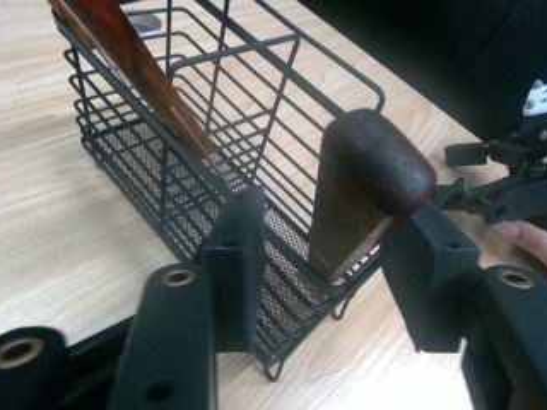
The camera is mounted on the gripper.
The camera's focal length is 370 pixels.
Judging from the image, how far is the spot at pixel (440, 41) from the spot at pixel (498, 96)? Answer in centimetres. 25.5 centimetres.
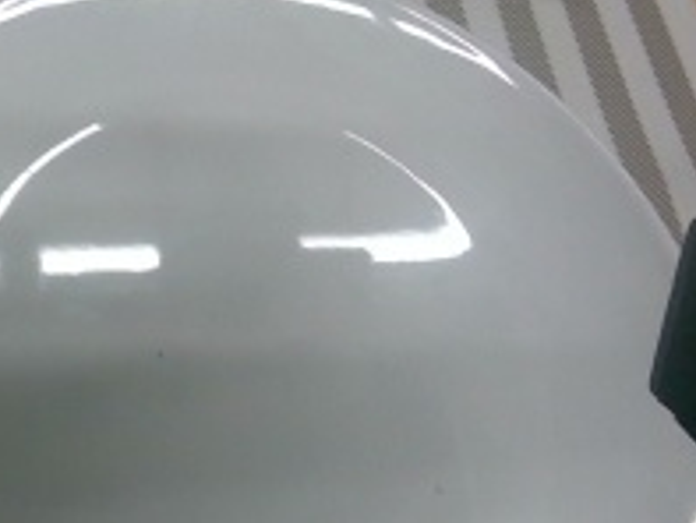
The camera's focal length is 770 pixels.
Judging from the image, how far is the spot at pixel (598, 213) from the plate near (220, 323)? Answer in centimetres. 9.3 centimetres.
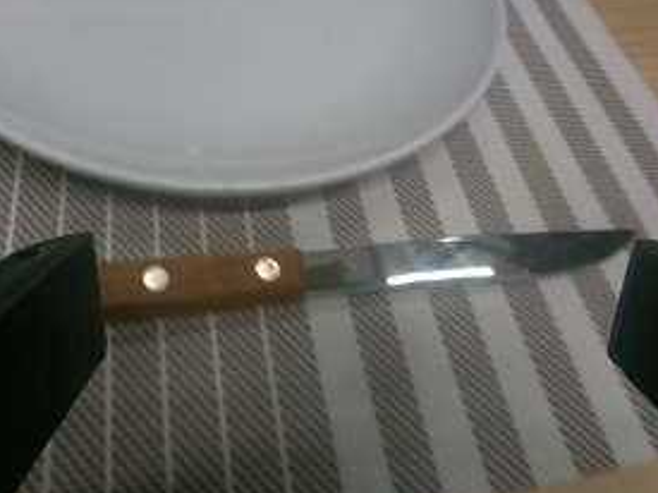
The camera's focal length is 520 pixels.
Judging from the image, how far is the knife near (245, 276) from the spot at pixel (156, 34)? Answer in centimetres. 10.1 centimetres.
